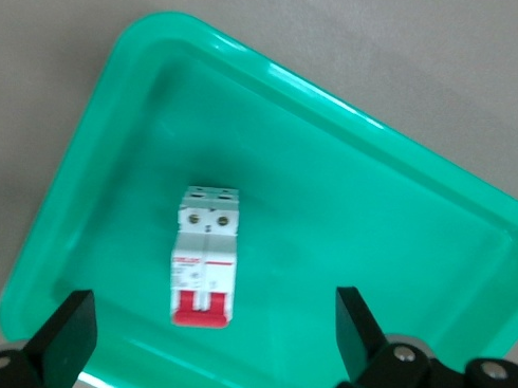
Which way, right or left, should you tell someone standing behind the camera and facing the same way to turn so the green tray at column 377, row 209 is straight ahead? right
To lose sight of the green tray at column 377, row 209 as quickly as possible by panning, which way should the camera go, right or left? left
